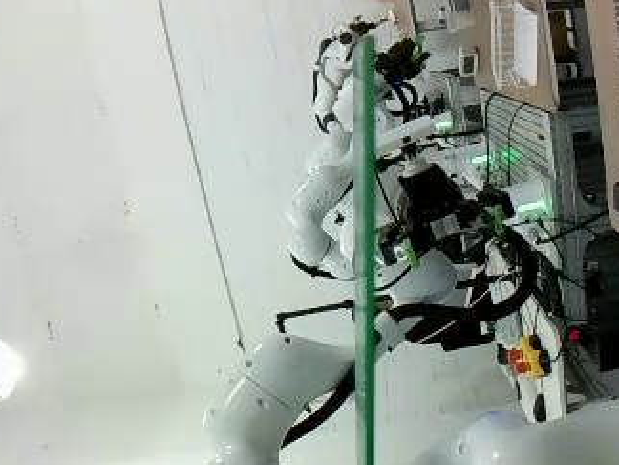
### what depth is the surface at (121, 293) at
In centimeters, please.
It's about 537.4 cm away.

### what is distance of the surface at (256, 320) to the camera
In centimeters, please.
The surface at (256, 320) sits about 546.7 cm away.

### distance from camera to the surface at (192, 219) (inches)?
Maybe 205.9 in.

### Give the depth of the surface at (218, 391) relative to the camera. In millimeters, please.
It's 5548 mm away.

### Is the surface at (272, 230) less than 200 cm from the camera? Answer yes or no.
No

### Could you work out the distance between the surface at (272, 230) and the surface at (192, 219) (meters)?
0.622 m or so.

